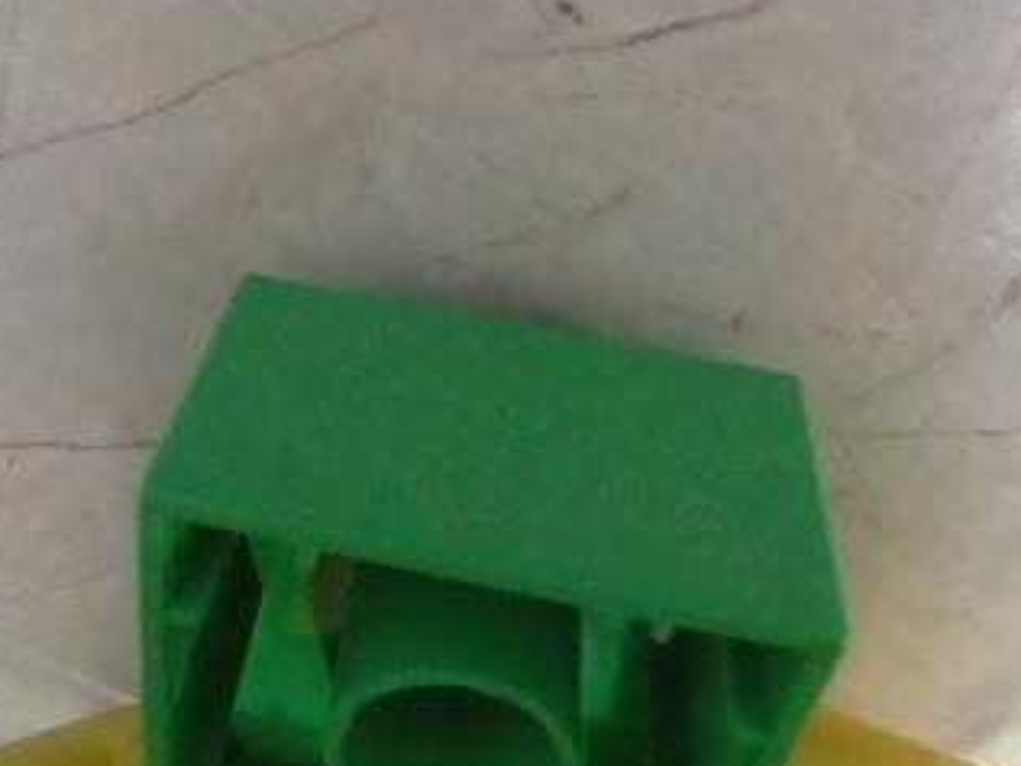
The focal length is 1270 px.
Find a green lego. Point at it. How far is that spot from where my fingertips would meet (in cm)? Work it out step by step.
Where the fingertips would meet: at (409, 756), depth ≈ 9.3 cm
Green lego: at (499, 625), depth ≈ 6.4 cm
Ahead = object depth - fingertip depth = 6.4 - 9.3 = -2.9 cm
Right of the fingertips ≈ 0.4 cm
Down from the fingertips ≈ -1.8 cm
Total distance = √(ahead² + right² + down²) = √((-2.9)² + 0.4² + (-1.8)²) = 3.4 cm
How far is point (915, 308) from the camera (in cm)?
7.2
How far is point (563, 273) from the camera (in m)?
0.07
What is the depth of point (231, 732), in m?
0.08
